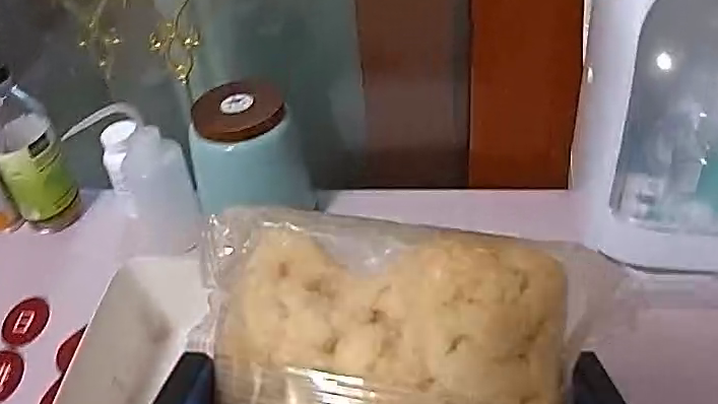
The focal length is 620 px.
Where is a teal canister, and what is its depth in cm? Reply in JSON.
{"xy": [242, 134], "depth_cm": 51.8}
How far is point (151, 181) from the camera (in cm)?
54.3
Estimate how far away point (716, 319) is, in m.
0.488
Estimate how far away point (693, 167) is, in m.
0.426
